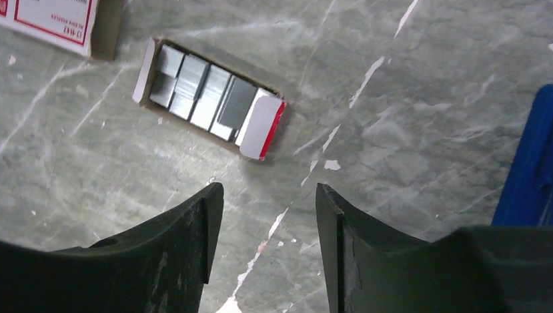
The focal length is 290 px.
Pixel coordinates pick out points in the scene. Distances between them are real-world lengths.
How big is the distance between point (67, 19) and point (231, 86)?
92 mm

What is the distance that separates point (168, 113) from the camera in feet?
0.567

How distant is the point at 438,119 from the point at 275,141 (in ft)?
0.293

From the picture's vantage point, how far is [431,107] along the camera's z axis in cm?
15.2

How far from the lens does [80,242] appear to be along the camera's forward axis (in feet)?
0.671

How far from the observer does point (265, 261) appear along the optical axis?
18.8 cm

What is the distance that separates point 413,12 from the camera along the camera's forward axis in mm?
143

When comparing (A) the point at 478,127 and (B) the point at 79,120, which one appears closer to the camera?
(A) the point at 478,127

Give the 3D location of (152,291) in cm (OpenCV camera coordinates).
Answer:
(-2.9, 3.1, 6.7)

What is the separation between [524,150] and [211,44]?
0.576 feet

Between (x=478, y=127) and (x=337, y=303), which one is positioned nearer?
(x=337, y=303)

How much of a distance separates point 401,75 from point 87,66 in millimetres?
181

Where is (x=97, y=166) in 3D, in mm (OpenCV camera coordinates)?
(-116, 7, 188)

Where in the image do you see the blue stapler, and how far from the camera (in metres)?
[532,163], 0.144 metres

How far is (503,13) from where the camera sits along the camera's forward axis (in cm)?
13.8

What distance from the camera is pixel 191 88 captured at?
156mm

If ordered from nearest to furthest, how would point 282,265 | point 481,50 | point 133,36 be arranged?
point 481,50 < point 133,36 < point 282,265

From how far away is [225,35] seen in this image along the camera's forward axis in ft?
0.519
